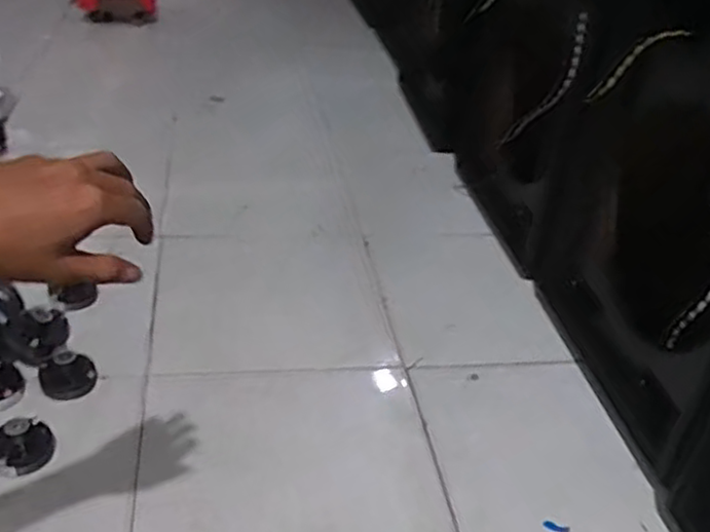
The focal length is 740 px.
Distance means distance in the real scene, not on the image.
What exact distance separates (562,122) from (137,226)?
933mm

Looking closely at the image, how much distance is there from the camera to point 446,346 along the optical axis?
132.1 cm

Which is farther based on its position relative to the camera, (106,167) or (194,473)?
(194,473)

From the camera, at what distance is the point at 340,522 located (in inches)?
36.03

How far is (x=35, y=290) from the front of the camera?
115.0 cm

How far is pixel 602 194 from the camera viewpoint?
4.133 ft

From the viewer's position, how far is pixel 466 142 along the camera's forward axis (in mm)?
1759

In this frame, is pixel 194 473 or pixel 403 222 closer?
pixel 194 473

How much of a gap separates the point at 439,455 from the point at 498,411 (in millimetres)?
133

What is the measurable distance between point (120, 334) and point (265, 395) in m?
0.251

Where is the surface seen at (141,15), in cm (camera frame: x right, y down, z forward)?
(-63.9, -74.8, 219.1)

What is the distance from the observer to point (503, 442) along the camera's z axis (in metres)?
1.064

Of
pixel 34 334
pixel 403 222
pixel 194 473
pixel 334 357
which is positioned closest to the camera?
pixel 194 473

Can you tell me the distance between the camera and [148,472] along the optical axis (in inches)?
36.79

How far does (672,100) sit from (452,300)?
0.491 meters

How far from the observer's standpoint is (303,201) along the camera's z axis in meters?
1.533

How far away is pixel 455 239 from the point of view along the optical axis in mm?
1475

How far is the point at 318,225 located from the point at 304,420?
52.0 cm

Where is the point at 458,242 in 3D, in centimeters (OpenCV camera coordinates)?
(20.6, -4.6, 146.1)

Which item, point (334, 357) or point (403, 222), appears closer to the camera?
point (334, 357)

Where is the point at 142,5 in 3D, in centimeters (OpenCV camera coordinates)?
(-62.7, -76.8, 215.9)

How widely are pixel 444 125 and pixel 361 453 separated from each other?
1.002 meters

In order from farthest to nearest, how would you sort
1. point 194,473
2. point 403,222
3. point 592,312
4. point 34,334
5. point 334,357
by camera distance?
point 403,222 > point 592,312 > point 334,357 > point 34,334 > point 194,473
